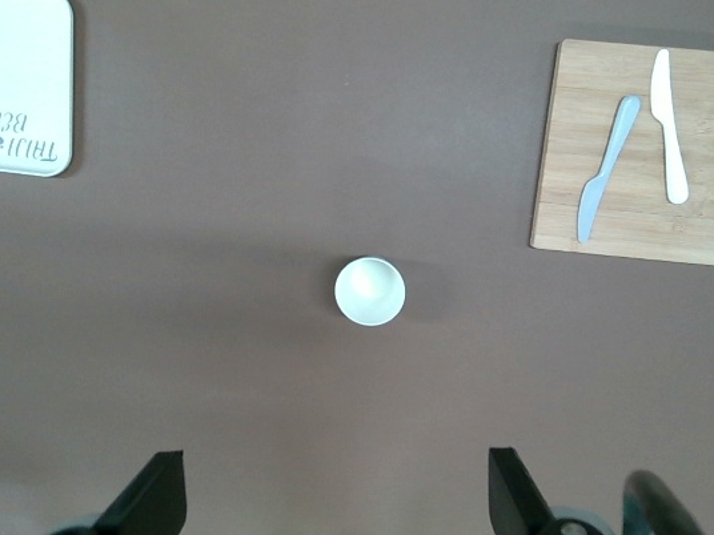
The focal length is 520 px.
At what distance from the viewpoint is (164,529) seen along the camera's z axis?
136 millimetres

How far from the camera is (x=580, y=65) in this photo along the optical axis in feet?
1.865

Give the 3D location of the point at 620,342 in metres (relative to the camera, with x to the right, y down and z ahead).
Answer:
(0.329, 0.094, 0.631)

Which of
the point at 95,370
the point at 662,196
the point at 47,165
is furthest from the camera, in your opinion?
the point at 95,370

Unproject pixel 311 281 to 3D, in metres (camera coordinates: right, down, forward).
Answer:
(-0.057, 0.017, 0.647)

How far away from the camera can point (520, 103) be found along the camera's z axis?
590mm

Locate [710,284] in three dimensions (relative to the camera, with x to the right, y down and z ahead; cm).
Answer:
(43.0, 2.0, 61.0)

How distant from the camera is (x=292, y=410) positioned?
67.9 centimetres

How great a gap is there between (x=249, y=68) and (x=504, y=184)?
12.96 inches

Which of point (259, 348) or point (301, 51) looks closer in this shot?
point (301, 51)

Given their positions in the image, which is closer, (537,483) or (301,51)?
(301,51)

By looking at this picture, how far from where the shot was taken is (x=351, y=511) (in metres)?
0.700

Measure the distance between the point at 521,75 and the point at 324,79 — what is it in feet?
0.746

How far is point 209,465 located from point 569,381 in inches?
19.27

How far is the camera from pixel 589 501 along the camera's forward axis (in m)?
0.673

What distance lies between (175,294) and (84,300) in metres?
0.121

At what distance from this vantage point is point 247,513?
28.01 inches

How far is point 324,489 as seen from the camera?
69.7 centimetres

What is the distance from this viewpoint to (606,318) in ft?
2.057

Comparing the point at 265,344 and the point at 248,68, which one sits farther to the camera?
the point at 265,344

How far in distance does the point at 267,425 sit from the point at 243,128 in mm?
382

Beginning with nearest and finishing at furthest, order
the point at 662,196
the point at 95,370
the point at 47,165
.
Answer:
the point at 662,196 → the point at 47,165 → the point at 95,370

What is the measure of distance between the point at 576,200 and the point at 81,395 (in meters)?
0.682
